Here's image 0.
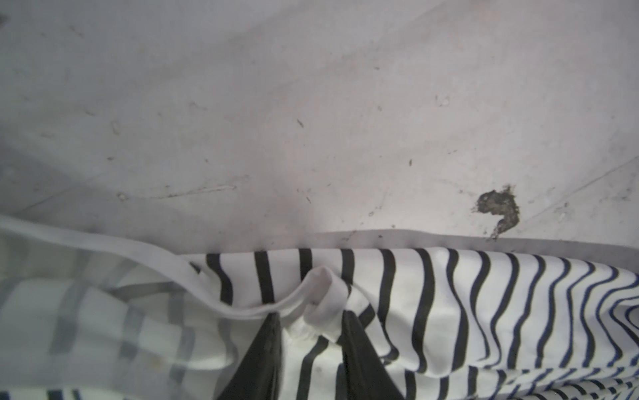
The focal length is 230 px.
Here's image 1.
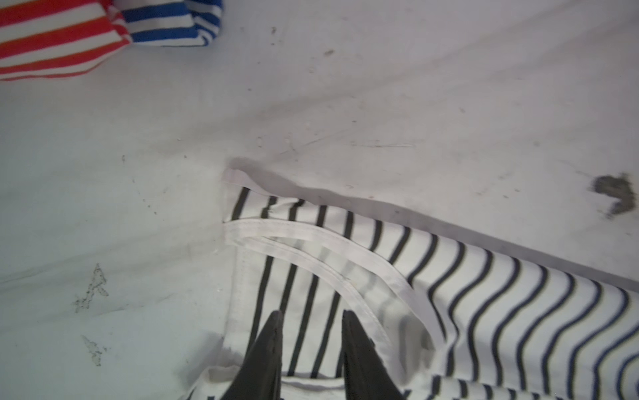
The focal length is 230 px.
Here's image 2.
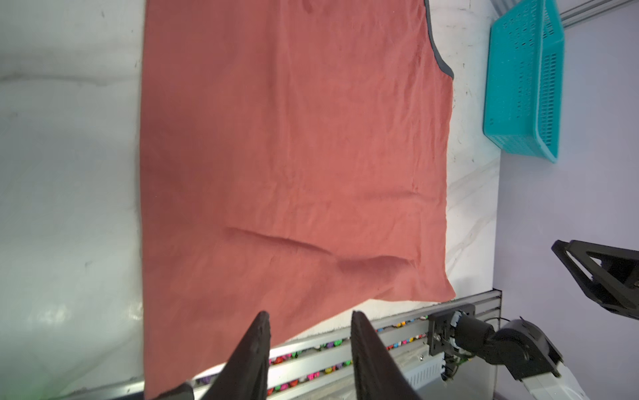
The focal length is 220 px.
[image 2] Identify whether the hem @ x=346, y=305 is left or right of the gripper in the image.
Right

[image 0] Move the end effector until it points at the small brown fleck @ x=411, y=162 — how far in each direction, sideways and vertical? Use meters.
Right by 0.043 metres, then up by 0.057 metres

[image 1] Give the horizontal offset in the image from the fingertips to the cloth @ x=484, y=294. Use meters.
Right by 0.117 metres

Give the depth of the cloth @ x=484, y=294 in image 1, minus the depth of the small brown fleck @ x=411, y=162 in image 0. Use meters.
0.055 metres

